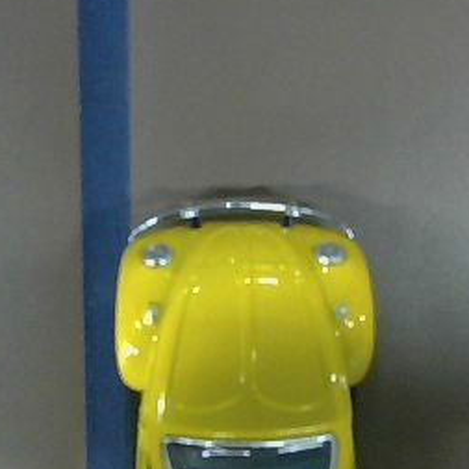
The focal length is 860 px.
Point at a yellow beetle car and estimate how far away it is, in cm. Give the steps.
Location: (243, 410)
Opposite edges: (138, 434), (353, 434)
Size in pixels = 353 - 138 = 215 px
Real size ≈ 3.8 cm
Depth = focal length * real size / size in pixels = 860 * 3.8 / 215 = 15.2 cm
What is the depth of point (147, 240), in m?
0.158
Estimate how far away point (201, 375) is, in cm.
14.8
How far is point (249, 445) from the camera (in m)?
0.147
